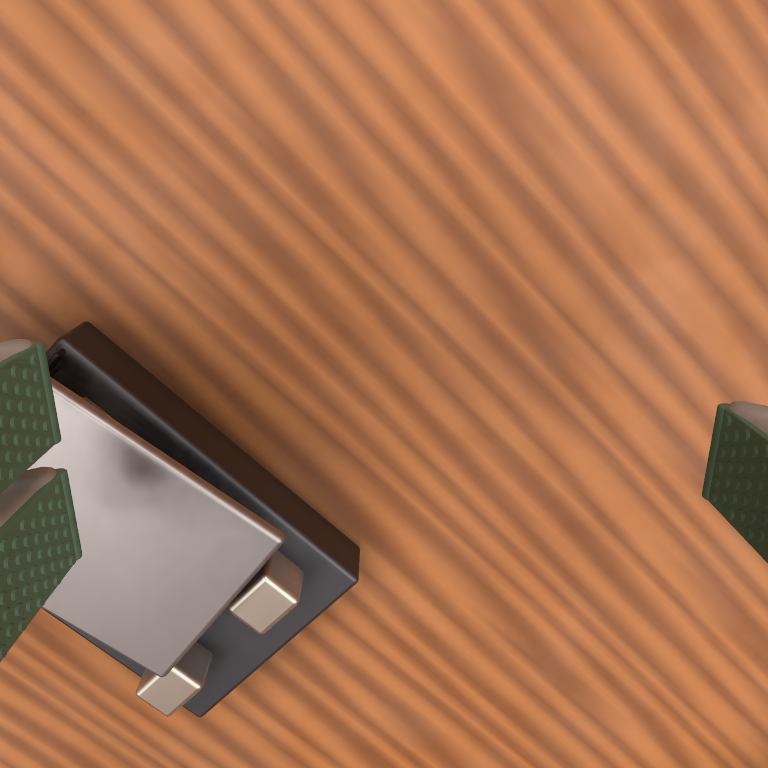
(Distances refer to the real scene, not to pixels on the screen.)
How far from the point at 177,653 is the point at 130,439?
77 millimetres

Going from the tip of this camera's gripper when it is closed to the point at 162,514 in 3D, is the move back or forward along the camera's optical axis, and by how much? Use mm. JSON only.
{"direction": "forward", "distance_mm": 32}

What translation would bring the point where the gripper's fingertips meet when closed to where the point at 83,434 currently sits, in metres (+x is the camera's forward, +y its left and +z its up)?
(0.023, 0.088, 0.003)

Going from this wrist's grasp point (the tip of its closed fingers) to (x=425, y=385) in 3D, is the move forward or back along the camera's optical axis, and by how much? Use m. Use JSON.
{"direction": "forward", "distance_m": 0.066}

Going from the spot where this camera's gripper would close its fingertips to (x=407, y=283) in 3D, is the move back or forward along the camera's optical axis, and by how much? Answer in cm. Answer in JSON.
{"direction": "forward", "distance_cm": 5.4}

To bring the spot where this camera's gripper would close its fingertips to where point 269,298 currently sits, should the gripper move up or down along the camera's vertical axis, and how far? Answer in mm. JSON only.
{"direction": "up", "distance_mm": 46}

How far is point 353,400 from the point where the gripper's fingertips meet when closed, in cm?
7.0

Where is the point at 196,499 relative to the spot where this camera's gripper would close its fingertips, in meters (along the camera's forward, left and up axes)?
(0.031, 0.057, -0.017)

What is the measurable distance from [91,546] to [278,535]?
0.058 m

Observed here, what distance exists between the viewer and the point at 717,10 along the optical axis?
0.202 metres

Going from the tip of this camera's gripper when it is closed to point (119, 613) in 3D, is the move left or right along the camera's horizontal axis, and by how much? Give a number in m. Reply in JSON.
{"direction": "left", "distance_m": 0.086}

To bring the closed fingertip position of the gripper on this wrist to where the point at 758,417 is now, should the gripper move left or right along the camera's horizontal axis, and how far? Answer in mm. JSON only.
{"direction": "right", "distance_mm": 86}

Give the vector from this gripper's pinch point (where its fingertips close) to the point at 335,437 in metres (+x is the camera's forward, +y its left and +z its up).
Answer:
(0.073, 0.019, -0.002)

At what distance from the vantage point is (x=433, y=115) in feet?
0.692

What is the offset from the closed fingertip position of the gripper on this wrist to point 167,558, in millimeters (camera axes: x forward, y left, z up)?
(38, 68, -37)

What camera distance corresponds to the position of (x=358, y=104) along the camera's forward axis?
0.210m

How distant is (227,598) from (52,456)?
0.069 metres

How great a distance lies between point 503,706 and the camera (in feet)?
0.956

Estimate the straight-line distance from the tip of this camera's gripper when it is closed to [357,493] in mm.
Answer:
85

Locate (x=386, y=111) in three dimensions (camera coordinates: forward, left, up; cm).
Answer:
(21.1, -0.1, 8.4)
